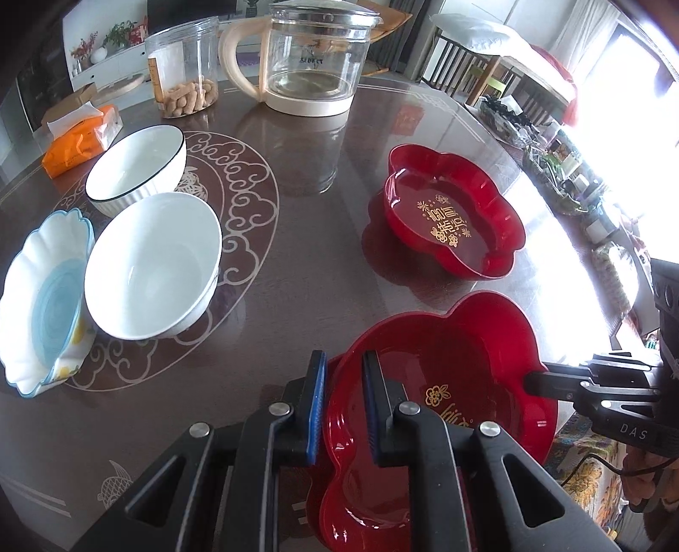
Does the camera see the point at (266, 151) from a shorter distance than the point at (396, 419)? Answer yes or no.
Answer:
no
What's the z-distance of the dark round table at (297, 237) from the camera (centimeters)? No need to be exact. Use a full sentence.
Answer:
The camera's distance to the dark round table at (297, 237) comes out to 23 cm.
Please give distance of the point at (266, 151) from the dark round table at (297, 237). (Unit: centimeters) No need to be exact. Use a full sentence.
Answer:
Between the point at (266, 151) and the dark round table at (297, 237), the distance is 13 cm.
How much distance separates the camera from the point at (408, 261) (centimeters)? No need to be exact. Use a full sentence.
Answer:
In this image, the depth of the point at (408, 261) is roughly 24 cm.
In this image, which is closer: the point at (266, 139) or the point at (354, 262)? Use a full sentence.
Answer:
In the comparison between the point at (266, 139) and the point at (354, 262), the closer to the camera is the point at (354, 262).
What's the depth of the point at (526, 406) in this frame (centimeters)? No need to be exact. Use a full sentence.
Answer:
The z-distance from the camera to the point at (526, 406) is 14 cm.
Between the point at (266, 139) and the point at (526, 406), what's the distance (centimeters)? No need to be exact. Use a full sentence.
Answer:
The real-world distance between the point at (266, 139) and the point at (526, 406) is approximately 38 cm.
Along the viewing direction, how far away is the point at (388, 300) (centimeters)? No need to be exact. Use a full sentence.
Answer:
In camera coordinates, the point at (388, 300) has a depth of 22 cm.
